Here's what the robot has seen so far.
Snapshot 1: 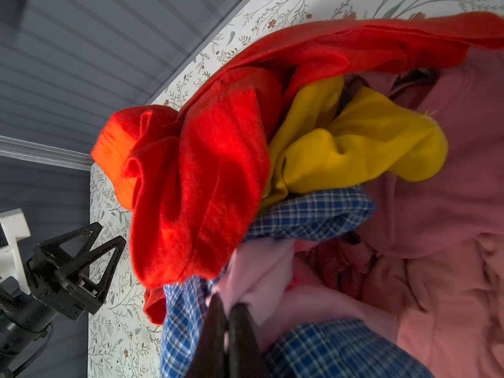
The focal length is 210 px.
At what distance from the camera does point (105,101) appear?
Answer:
56.4 cm
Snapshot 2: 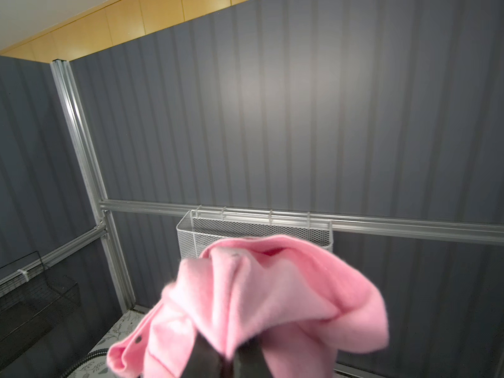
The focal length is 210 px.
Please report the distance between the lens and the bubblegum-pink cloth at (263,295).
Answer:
7.8 cm
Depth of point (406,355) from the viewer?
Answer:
63.4 cm
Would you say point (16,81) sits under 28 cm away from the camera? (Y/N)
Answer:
N
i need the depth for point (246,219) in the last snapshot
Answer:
60.7 cm
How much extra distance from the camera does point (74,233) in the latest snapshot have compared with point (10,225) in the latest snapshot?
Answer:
16.8 cm
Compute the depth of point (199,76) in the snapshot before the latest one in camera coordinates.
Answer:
45.2 cm
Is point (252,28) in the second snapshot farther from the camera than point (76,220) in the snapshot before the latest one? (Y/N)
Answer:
N
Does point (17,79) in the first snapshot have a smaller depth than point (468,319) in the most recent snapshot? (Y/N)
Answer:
Y
